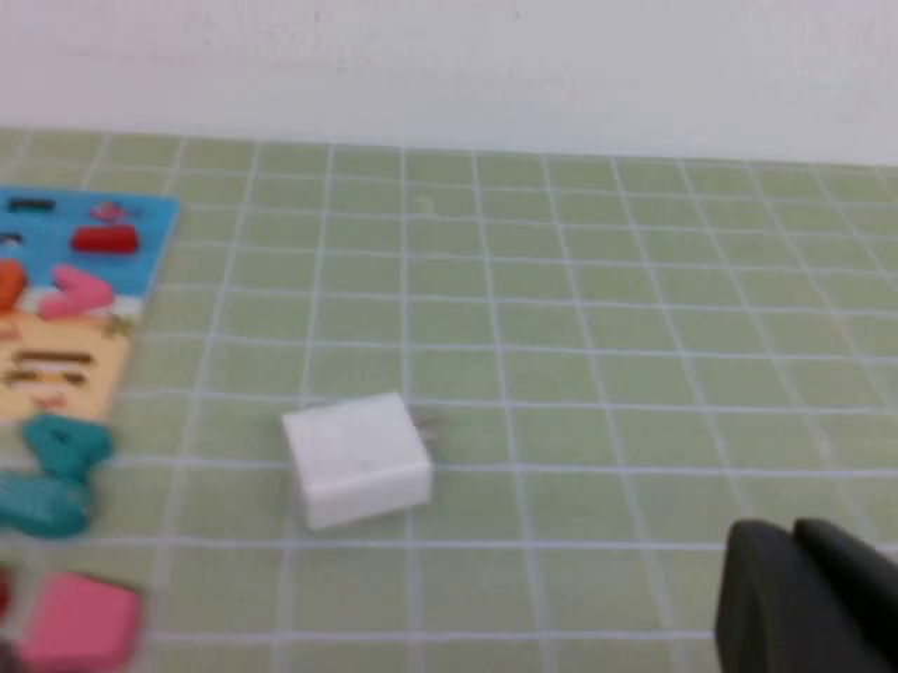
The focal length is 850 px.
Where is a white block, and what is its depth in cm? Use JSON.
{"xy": [358, 457], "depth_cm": 29.3}
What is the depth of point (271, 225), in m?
0.416
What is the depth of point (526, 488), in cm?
31.4
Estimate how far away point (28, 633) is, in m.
0.256
